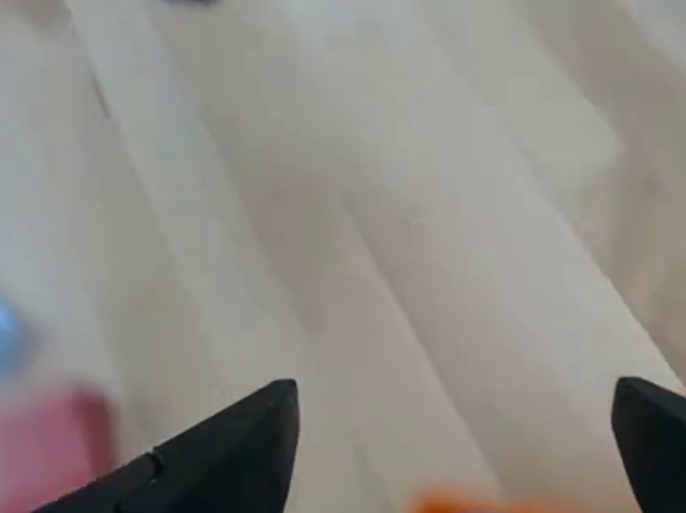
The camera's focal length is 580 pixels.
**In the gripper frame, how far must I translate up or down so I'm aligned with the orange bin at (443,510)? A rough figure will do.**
Go 0.08 m down.

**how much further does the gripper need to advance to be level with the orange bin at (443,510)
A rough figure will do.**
About 0.07 m, forward only.

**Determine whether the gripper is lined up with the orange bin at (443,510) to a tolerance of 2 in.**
No

